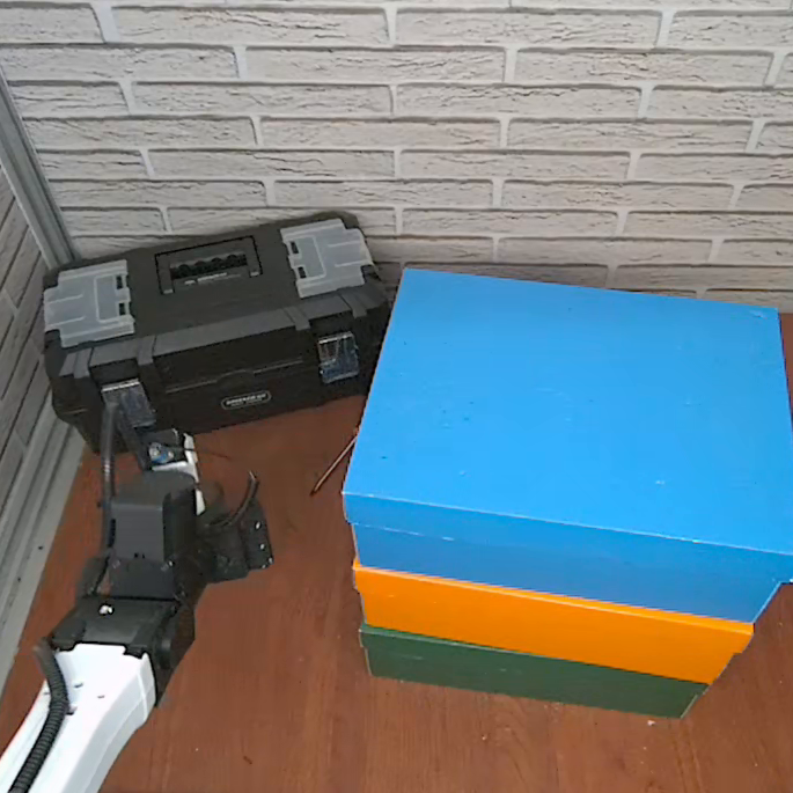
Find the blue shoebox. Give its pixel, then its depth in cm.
(474, 471), 63.3 cm
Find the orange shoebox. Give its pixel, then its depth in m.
(580, 630), 0.682 m
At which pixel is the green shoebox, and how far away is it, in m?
(396, 656), 0.813 m
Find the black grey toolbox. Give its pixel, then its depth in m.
(308, 298), 1.002 m
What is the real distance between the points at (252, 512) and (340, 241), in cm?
41.5
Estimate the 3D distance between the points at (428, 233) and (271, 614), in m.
0.55
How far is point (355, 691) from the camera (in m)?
0.89
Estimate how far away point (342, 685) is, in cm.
88.6
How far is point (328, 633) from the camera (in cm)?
92.3
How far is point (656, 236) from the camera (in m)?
1.18
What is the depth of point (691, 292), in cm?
124.5
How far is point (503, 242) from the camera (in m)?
1.18
